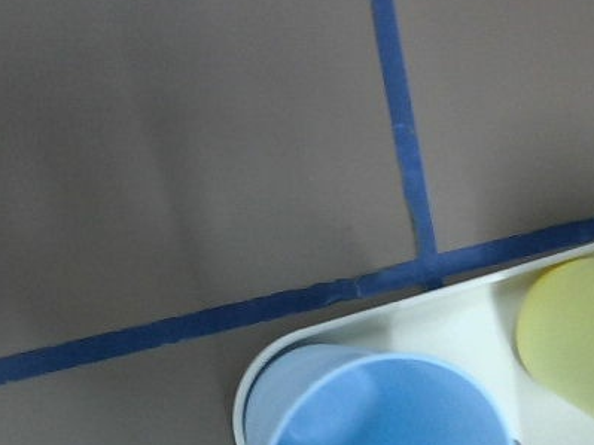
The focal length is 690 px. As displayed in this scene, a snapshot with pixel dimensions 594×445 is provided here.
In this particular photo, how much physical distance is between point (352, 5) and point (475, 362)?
14.1cm

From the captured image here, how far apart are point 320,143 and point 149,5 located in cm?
7.7

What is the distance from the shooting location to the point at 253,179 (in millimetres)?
252

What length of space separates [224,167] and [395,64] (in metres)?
0.075

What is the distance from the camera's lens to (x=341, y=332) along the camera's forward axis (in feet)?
0.829

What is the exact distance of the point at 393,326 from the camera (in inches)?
10.14

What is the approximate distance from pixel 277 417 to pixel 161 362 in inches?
2.59

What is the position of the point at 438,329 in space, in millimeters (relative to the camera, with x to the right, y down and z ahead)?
(53, 40, 261)

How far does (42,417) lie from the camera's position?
0.229m

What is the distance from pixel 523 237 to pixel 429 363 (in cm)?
9.4

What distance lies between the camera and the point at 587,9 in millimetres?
287

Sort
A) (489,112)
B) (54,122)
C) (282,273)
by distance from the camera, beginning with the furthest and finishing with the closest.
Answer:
(489,112), (282,273), (54,122)

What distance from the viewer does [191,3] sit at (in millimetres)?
246

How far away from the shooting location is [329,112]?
0.850 ft

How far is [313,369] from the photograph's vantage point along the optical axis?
0.206 meters

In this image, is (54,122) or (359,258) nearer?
(54,122)

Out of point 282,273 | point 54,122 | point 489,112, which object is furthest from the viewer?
point 489,112

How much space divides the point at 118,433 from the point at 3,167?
0.100 meters

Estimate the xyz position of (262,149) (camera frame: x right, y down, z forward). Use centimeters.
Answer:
(-1.3, -2.6, 25.3)

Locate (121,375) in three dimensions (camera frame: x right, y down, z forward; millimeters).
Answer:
(-62, 54, 237)

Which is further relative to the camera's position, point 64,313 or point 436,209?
point 436,209

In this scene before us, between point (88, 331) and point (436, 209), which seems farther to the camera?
point (436, 209)

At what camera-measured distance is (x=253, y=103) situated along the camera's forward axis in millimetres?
252
